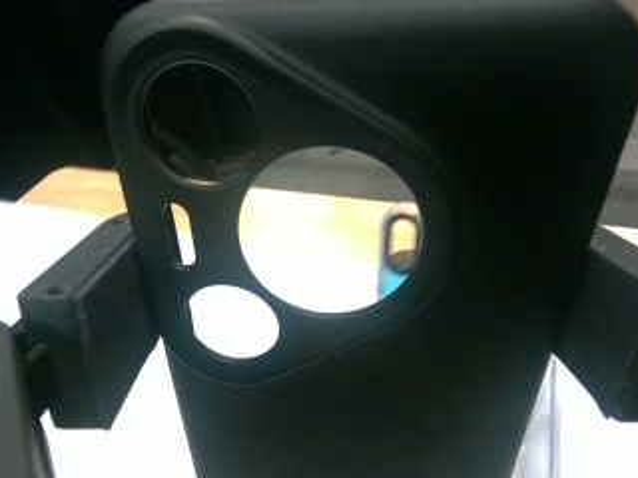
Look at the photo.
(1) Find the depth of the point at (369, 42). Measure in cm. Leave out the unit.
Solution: 6.2
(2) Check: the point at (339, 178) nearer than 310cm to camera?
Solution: yep
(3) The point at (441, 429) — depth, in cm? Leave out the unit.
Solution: 9.3
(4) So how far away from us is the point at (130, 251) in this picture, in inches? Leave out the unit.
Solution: 3.1
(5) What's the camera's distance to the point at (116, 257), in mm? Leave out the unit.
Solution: 76
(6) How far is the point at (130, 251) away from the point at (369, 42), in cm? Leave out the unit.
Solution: 5.5
